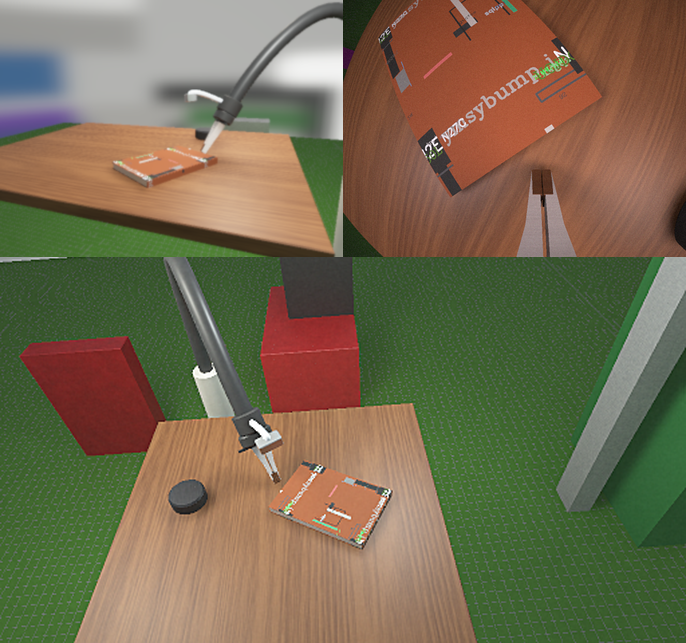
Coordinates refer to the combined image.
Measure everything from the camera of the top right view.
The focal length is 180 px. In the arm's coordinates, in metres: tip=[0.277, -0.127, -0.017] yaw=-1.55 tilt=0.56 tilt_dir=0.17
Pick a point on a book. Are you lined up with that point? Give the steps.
Book: at (480, 83)
Spot straight below the gripper: (541, 174)
Gap right in the picture ~ -0.052 m
Gap up in the picture ~ 0.081 m
Picture right, in the arm's axes = (cos(yaw), sin(yaw)) = (cos(-1.55), sin(-1.55)) = (0.021, -1.000)
Picture up, in the arm's axes = (-sin(yaw), cos(yaw)) = (1.000, 0.021)
Move = gap right * picture right + gap up * picture up = -0.052 * (0.021, -1.000) + 0.081 * (1.000, 0.021) = (0.080, 0.054) m
Goal = tip + move = (0.277, -0.127) + (0.080, 0.054) = (0.357, -0.073) m
Length of the move = sqrt(0.080**2 + 0.054**2) = 0.097 m
Lined up (within 0.02 m)? 0.097 >= 0.02, so no
